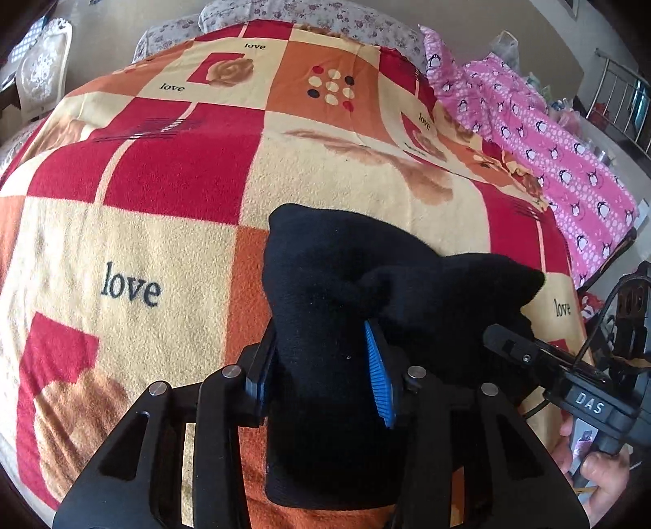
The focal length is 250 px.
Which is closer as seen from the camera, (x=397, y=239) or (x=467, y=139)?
(x=397, y=239)

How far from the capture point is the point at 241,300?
153mm

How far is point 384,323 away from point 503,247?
0.221 metres

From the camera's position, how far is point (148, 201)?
0.149 m

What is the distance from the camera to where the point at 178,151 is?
0.164 meters

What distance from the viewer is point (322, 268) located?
118 mm

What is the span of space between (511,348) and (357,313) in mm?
110

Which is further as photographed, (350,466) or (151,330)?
(151,330)

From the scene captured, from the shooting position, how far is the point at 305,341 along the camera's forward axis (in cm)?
9.7

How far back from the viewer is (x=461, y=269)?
126mm

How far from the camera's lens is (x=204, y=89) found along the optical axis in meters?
0.350

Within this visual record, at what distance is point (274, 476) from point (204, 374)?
7.4 cm

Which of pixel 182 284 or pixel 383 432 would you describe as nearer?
pixel 383 432

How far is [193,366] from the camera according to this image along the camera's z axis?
0.409 feet

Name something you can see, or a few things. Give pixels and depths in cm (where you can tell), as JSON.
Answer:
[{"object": "patterned bed blanket", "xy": [171, 171], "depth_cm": 15.8}, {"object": "pink penguin-print cloth", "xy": [549, 134]}, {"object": "black folded pants", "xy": [337, 325], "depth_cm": 10.3}, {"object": "white chair", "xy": [41, 77]}]

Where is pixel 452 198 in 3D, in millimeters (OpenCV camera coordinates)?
(132, -68, 223)

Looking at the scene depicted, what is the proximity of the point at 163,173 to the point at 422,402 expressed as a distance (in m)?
0.211

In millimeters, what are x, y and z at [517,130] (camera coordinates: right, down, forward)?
(804, -556, 681)
